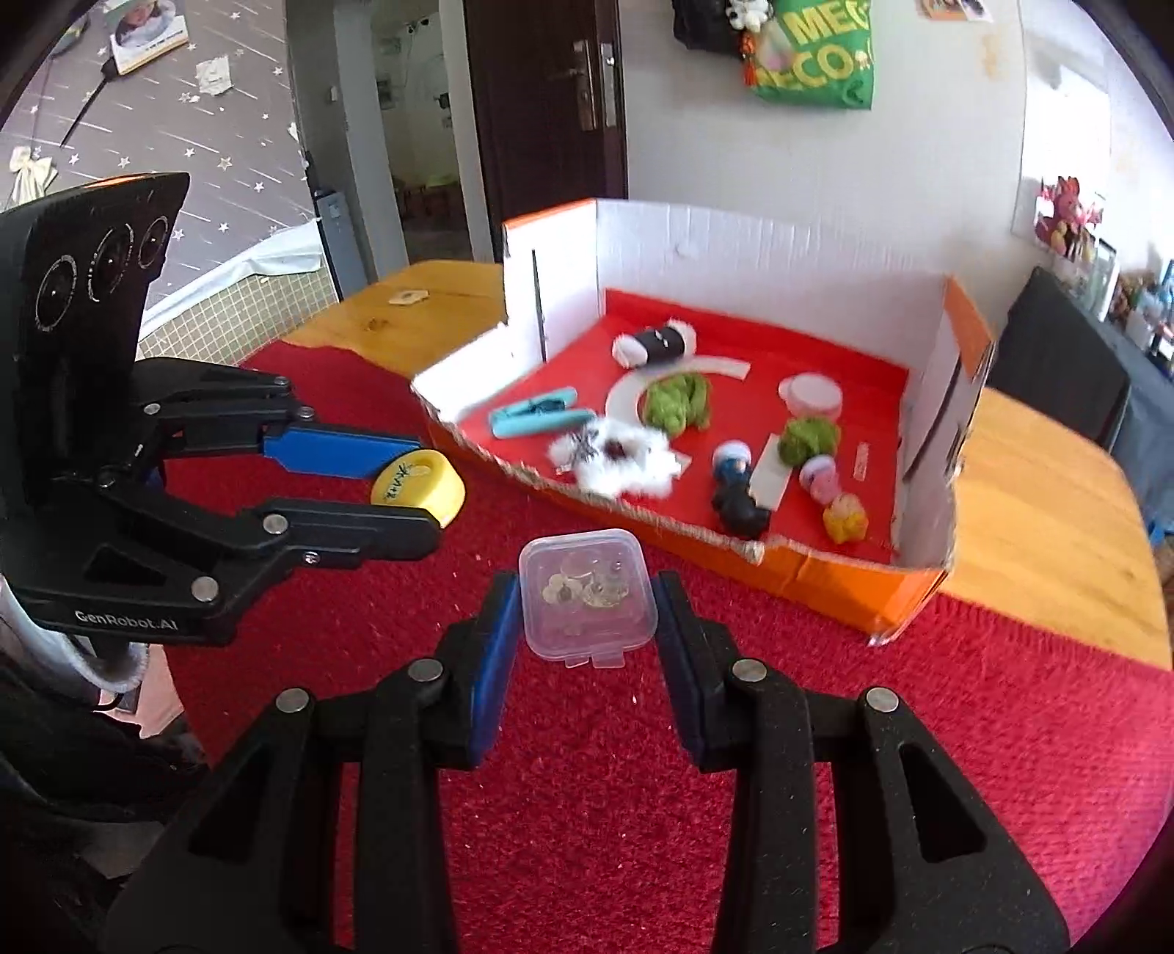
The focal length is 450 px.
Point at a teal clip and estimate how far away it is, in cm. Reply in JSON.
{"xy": [540, 415], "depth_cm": 25.8}
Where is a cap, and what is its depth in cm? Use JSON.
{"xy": [419, 481], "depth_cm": 13.4}
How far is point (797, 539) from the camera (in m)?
0.196
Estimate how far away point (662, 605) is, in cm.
10.4
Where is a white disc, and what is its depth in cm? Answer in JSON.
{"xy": [811, 393], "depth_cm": 26.9}
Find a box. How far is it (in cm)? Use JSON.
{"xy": [734, 250], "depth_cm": 29.1}
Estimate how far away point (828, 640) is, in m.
0.165
